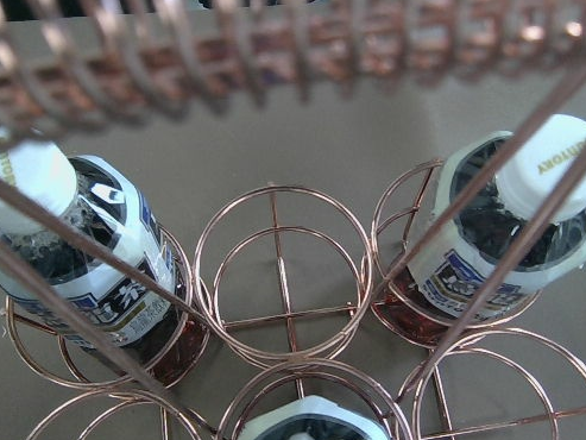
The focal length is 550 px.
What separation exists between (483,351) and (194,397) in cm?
18.0

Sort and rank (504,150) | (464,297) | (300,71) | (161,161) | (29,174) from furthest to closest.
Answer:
(161,161) > (464,297) > (29,174) > (504,150) > (300,71)

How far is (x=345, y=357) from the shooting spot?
35.7 centimetres

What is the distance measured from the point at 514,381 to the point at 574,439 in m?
0.049

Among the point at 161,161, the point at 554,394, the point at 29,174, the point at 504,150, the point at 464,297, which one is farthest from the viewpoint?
the point at 161,161

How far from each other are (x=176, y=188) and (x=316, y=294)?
12.9 centimetres

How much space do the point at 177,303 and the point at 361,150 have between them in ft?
0.737

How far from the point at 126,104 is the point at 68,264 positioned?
5.80 inches

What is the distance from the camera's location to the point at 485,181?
0.130 metres

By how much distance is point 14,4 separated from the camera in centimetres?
49.5

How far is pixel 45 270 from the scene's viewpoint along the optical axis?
0.621ft

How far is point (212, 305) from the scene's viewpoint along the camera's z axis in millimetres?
316

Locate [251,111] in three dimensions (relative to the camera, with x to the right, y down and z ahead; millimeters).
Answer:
(-32, -83, 430)

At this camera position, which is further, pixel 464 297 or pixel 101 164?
pixel 464 297

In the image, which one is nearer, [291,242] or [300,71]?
[300,71]

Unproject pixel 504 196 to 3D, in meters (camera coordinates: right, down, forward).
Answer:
(0.069, -0.008, 0.182)

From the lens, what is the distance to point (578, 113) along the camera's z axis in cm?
42.6

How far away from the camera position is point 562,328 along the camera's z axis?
0.364 meters

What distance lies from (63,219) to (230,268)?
0.204m

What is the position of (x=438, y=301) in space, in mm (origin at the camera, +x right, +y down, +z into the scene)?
(68, 38, 258)

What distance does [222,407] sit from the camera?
347 mm

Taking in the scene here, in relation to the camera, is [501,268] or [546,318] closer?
[501,268]

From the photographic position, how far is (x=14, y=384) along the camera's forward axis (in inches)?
13.94
